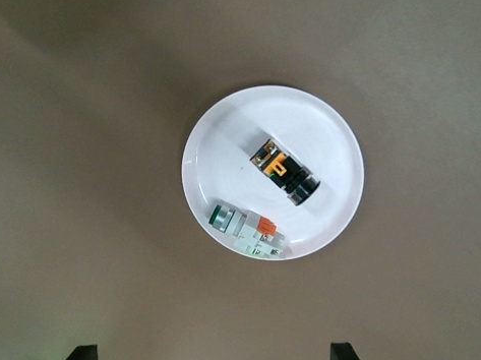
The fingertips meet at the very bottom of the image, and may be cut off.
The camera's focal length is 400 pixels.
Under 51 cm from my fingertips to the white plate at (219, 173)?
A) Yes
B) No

A

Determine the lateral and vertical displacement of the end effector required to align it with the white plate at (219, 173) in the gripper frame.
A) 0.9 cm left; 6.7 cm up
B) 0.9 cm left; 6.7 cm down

A

